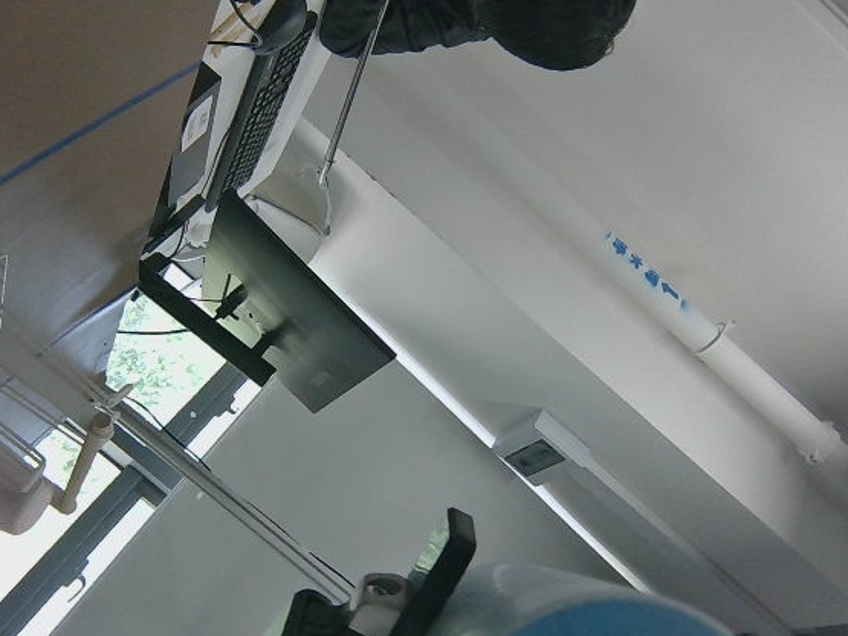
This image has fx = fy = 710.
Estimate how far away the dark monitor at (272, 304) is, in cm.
107.9
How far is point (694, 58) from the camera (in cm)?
222.1
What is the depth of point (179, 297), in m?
1.147
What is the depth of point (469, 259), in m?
2.329
